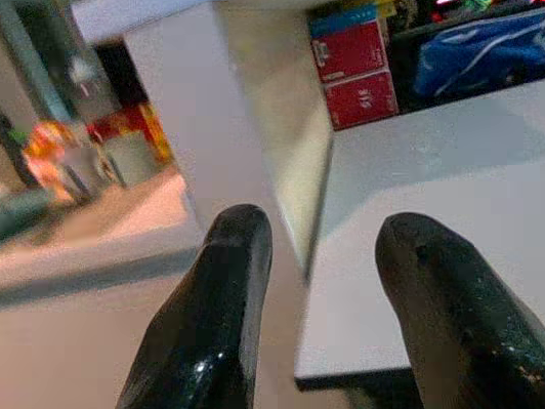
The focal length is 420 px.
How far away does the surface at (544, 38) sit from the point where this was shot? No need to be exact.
The distance from the camera to the surface at (544, 38) is 83 cm.
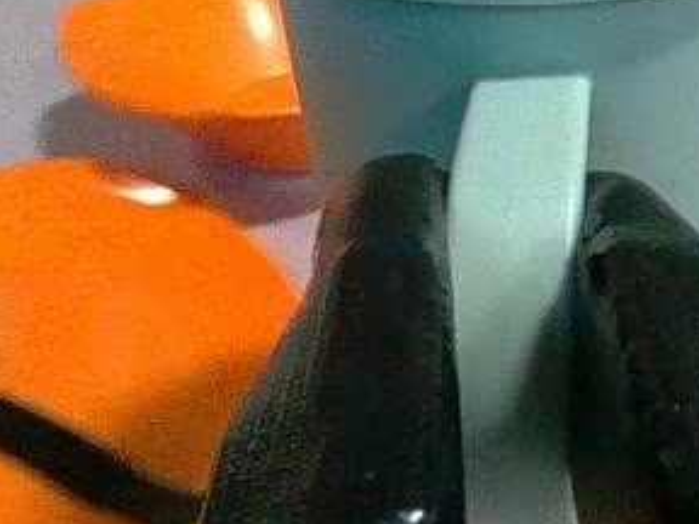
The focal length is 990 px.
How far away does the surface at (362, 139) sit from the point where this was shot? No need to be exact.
The distance from the camera to the surface at (362, 139) is 12 cm.
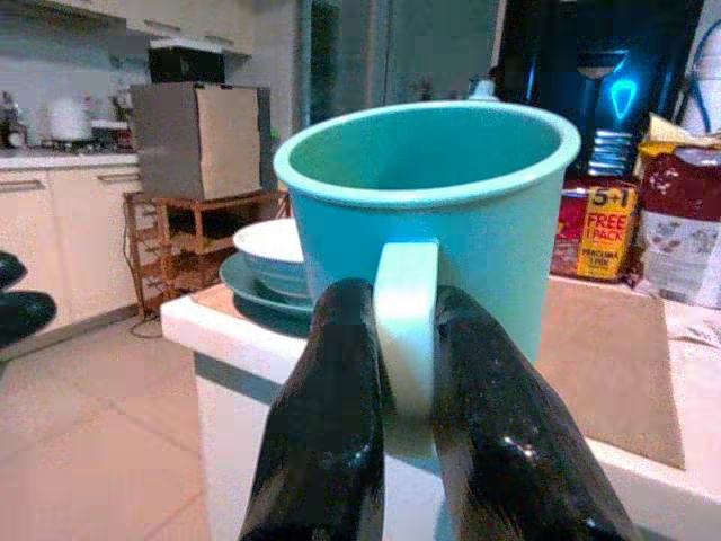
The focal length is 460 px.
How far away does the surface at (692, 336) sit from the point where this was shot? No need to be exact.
The distance from the camera to the surface at (692, 336) is 42 cm.
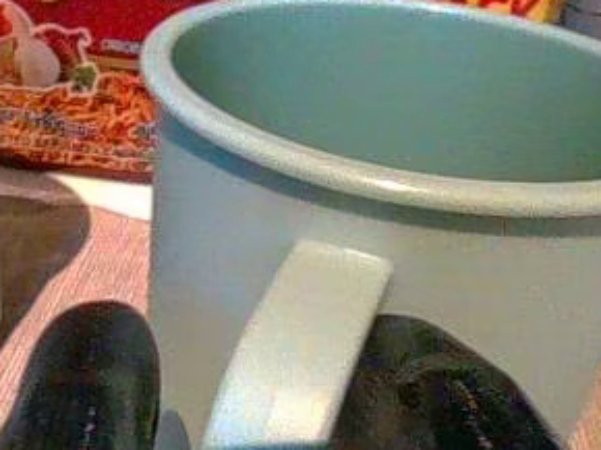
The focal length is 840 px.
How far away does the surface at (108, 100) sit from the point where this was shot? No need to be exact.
The distance from the camera to the surface at (108, 100) is 24 cm.
